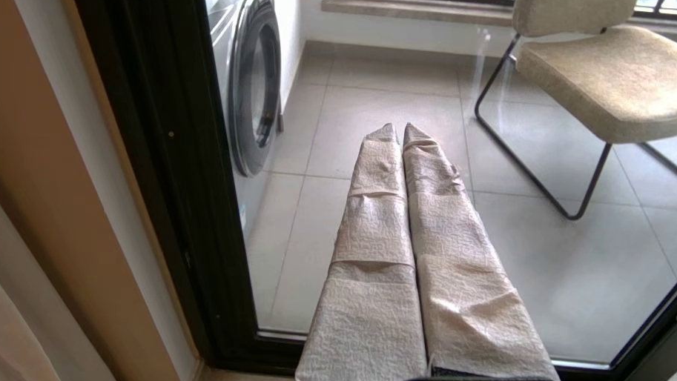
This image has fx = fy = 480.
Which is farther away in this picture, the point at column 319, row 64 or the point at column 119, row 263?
the point at column 319, row 64
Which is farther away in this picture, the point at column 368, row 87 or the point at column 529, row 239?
the point at column 368, row 87
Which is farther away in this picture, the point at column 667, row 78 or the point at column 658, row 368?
the point at column 667, row 78
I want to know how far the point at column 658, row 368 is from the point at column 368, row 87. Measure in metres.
approximately 1.47 m
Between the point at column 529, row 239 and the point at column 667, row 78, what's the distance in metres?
approximately 0.70 m
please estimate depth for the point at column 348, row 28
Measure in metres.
approximately 2.21 m
